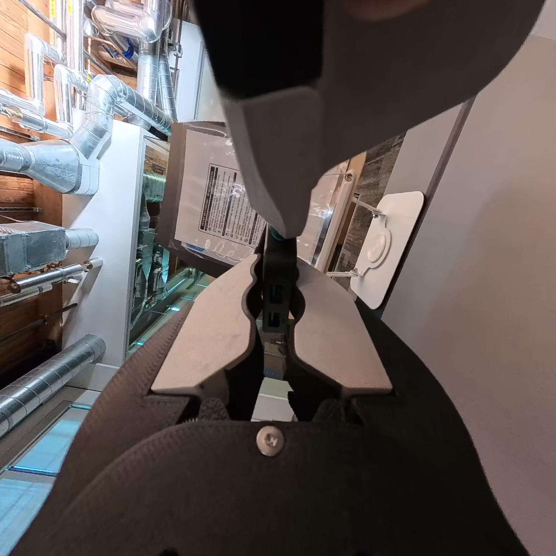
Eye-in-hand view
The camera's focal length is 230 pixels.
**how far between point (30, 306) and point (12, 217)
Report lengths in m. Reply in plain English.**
As the crow flies, point (30, 306) to point (12, 217) is 1.065 m.

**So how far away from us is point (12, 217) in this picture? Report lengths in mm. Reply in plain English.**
Point (12, 217) lies at roughly 2331 mm from the camera.

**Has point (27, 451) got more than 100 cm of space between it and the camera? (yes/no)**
yes

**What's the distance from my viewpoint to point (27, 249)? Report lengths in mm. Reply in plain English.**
The range from the camera to point (27, 249) is 1844 mm.

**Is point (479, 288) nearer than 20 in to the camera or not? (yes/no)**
yes

